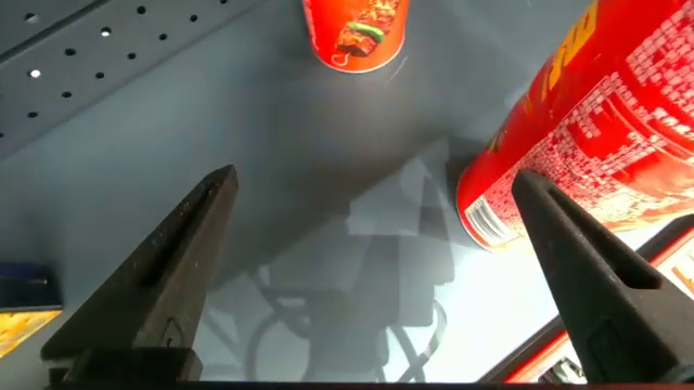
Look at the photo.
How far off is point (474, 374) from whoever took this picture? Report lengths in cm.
The camera is 18.5 centimetres from point (474, 374).
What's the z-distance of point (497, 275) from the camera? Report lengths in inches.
Maybe 7.7 inches.
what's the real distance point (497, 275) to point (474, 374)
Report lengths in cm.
Straight line: 5.3 centimetres.
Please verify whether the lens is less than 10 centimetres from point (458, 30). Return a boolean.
False
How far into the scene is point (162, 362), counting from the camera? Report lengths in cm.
Approximately 6.4 centimetres.
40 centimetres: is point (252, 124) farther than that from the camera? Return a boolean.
False
